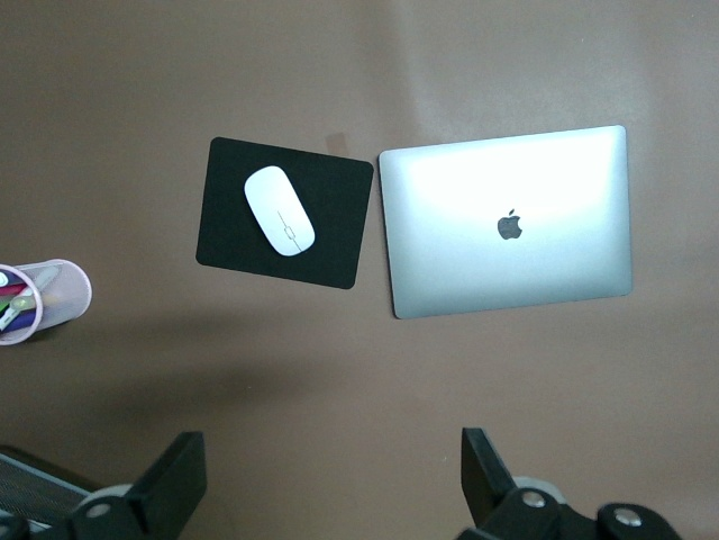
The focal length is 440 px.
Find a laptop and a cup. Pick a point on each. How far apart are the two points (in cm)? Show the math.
Laptop: at (512, 222), depth ≈ 53.6 cm
Cup: at (48, 293), depth ≈ 50.4 cm
Difference across the image ≈ 55.9 cm
Depth difference = 53.6 − 50.4 = 3.2 cm
Distance = √(difference across the image² + depth difference²) = √(55.9² + 3.2²) = 56.0 cm
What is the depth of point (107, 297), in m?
0.563
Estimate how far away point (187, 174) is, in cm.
54.3
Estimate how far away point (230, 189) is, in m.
0.543
